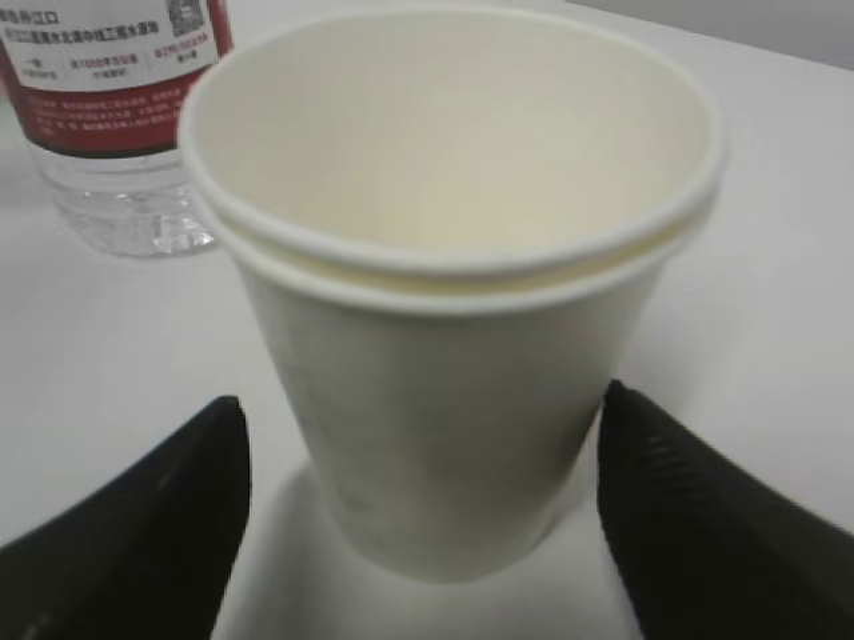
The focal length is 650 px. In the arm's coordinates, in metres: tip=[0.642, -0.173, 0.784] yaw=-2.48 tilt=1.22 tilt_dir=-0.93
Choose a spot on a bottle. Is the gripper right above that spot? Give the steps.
Bottle: at (99, 74)
Going straight down, the gripper lands at: (417, 513)
Gap right in the image ≈ -0.078 m
Gap up in the image ≈ 0.085 m
Image right, in the arm's axes = (cos(yaw), sin(yaw)) = (cos(-2.48), sin(-2.48)) = (-0.789, -0.614)
Image up, in the arm's axes = (-sin(yaw), cos(yaw)) = (0.614, -0.789)
Move = gap right * image right + gap up * image up = -0.078 * (-0.789, -0.614) + 0.085 * (0.614, -0.789) = (0.114, -0.019) m
Goal = tip + move = (0.642, -0.173) + (0.114, -0.019) = (0.756, -0.192) m
Length of the move = sqrt(0.114^2 + (-0.019)^2) = 0.116 m
Lined up (within 0.02 m)? 0.116 >= 0.02, so no
